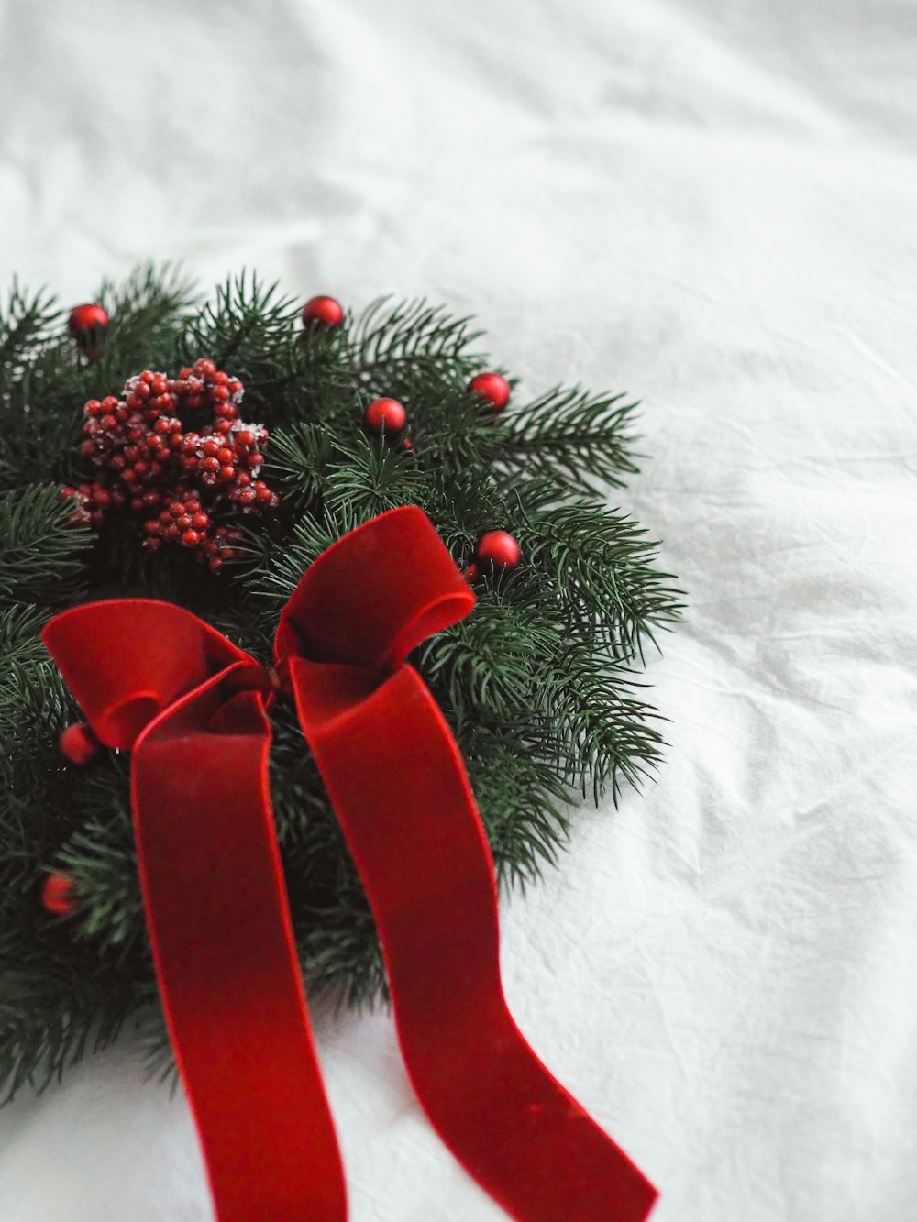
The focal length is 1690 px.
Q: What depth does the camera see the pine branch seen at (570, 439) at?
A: Roughly 62 centimetres.
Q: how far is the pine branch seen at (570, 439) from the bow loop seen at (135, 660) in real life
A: Roughly 21 centimetres.
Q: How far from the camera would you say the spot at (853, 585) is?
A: Roughly 60 centimetres.
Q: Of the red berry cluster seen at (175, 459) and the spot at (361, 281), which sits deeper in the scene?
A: The spot at (361, 281).
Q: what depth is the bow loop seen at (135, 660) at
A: Roughly 49 centimetres.
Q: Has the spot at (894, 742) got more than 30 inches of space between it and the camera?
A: No.
